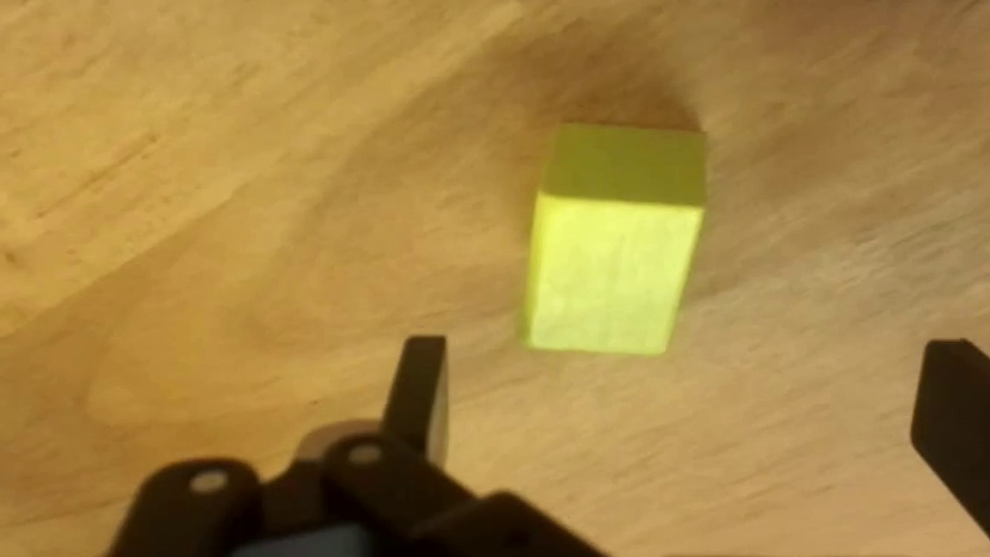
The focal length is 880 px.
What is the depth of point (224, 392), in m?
0.21
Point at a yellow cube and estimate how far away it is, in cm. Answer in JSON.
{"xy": [613, 244], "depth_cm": 15.3}
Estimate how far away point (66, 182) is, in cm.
17.5
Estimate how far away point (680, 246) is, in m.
0.15
